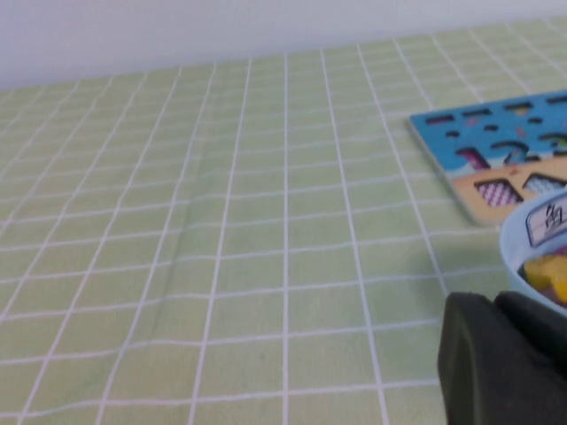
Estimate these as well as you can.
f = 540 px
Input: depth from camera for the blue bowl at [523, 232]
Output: about 30cm
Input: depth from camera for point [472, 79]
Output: about 57cm
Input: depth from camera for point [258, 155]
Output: about 50cm
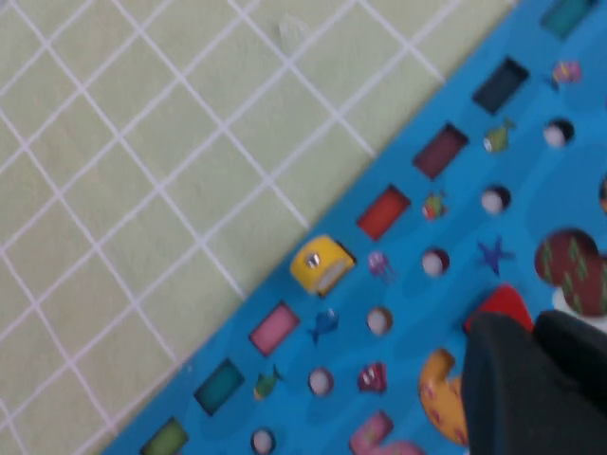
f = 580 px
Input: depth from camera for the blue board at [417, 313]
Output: about 26cm
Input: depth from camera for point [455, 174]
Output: about 26cm
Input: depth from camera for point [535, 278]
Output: about 25cm
